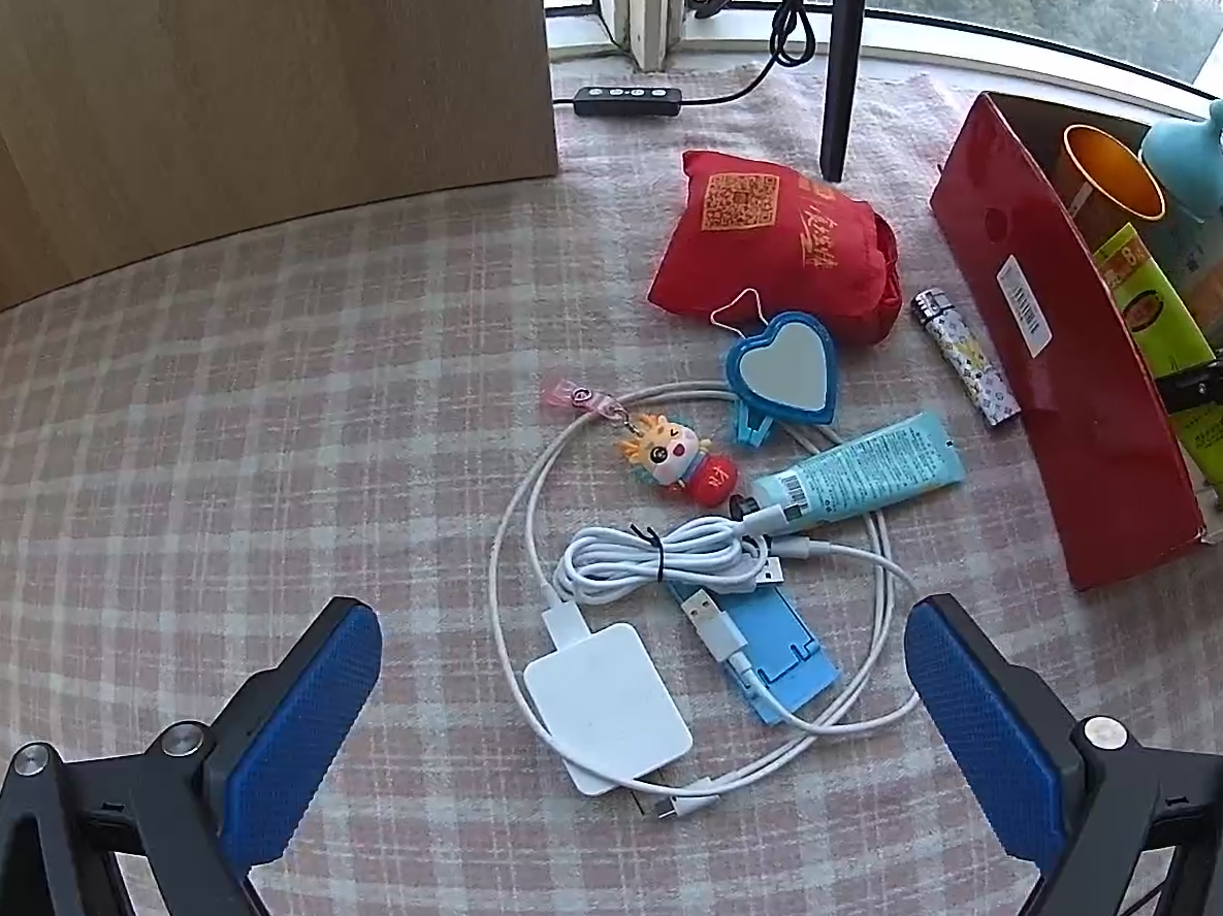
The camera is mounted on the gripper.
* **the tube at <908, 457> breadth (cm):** 3.1
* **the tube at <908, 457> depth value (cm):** 26.7
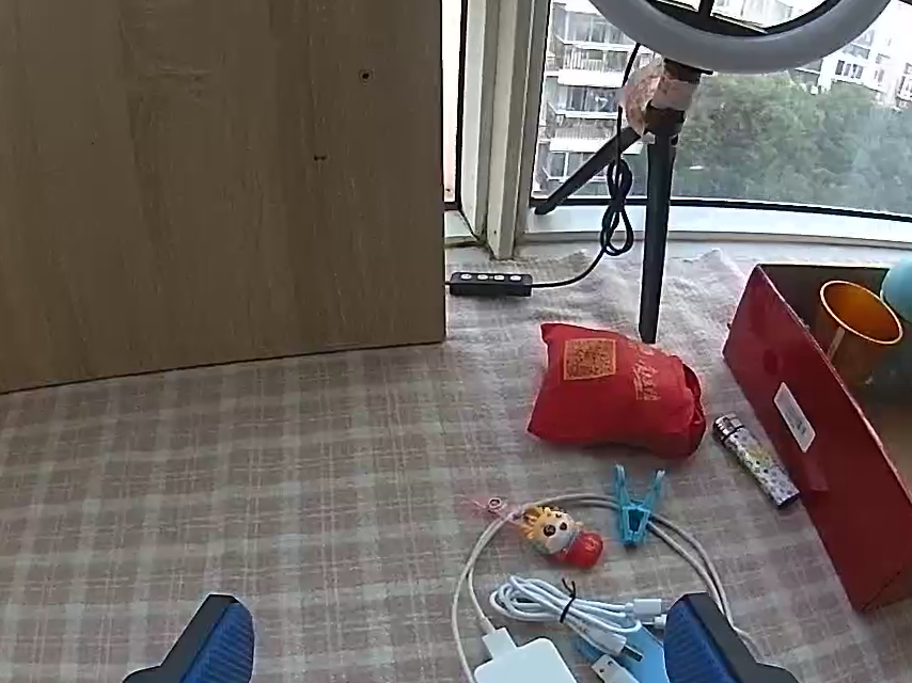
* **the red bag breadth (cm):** 10.7
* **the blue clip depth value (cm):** 39.2
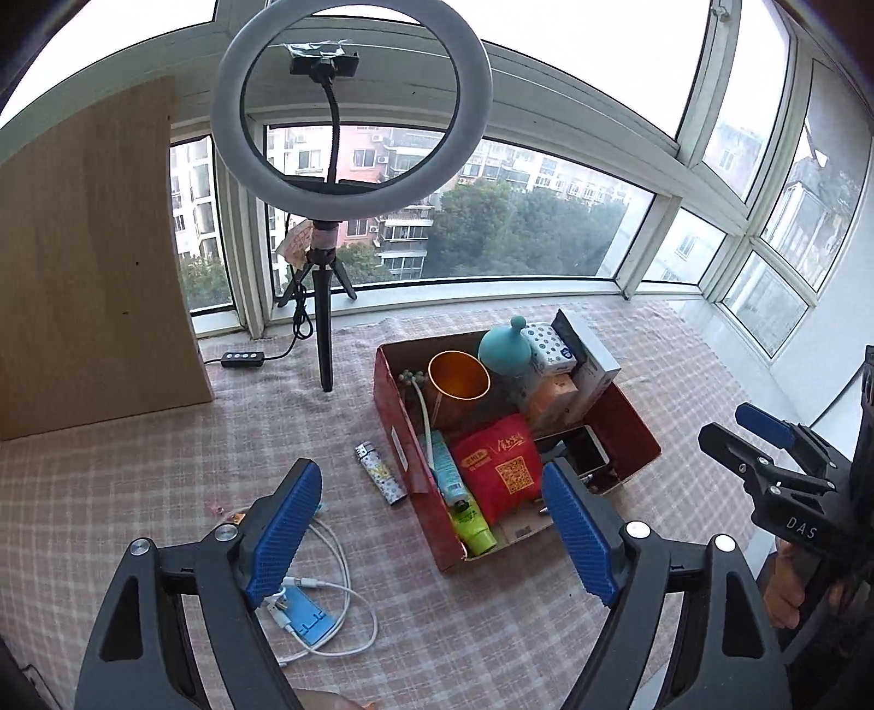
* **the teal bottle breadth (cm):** 6.1
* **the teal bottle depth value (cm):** 38.1
